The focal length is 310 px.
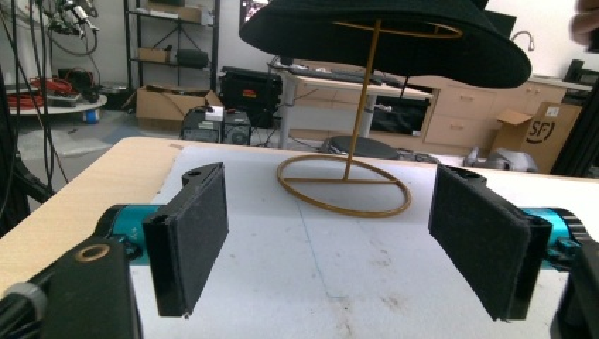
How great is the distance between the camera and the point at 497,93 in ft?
9.539

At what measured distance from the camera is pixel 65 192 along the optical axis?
0.282 m

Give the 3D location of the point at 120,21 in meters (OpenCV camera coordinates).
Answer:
(-1.583, -1.311, 2.707)

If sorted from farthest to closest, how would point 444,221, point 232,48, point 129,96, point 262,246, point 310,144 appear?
point 232,48, point 129,96, point 310,144, point 262,246, point 444,221

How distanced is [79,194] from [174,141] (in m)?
0.185

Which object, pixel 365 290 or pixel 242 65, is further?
pixel 242 65

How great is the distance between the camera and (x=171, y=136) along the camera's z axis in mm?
2281

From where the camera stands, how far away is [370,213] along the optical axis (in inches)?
11.96

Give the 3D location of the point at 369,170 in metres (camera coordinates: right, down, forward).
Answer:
(0.100, 0.002, 0.431)

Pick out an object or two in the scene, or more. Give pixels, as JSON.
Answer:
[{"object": "thin brassy metal wire stand", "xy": [345, 181]}]

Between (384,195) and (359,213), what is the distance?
72mm

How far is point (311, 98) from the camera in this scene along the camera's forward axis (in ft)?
7.997

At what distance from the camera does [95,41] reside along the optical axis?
271.9 cm

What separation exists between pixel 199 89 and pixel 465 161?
103.39 inches

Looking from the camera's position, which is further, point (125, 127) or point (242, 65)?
point (242, 65)

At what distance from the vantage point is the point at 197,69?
9.617 feet

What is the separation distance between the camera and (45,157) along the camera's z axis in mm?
824

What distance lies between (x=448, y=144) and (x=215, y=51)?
2438 millimetres
